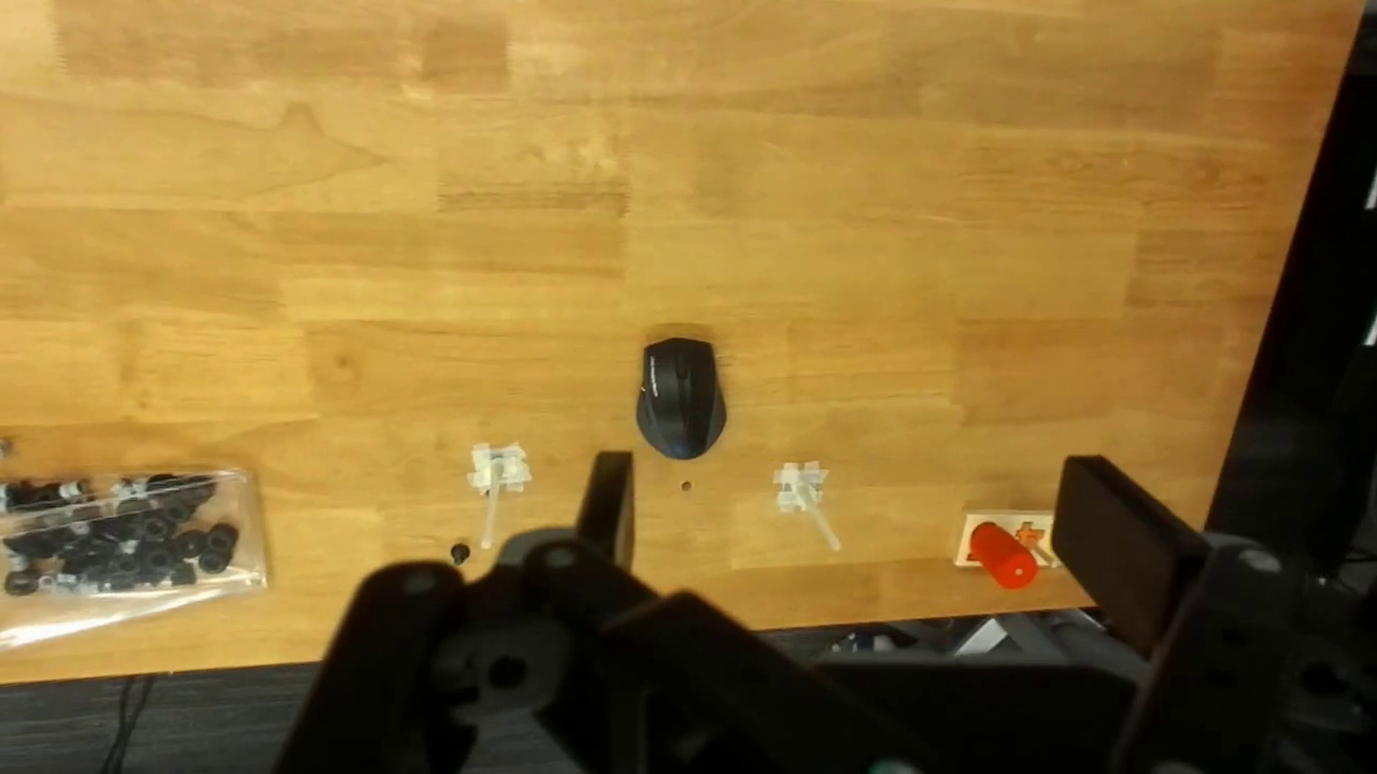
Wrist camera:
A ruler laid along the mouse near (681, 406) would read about 3.7 inches.
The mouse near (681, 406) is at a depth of 23.7 inches.
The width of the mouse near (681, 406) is 2.6 inches.
